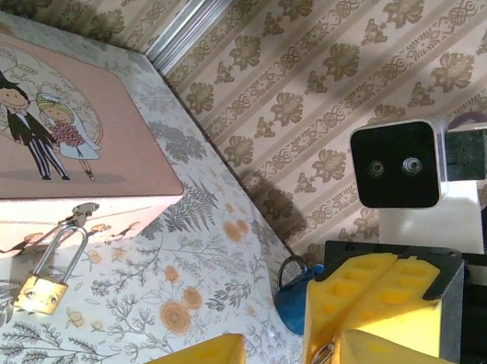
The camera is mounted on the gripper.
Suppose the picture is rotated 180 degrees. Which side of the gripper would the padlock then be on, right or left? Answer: right
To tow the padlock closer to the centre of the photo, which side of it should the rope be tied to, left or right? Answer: right
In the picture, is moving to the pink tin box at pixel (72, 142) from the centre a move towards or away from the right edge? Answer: away from
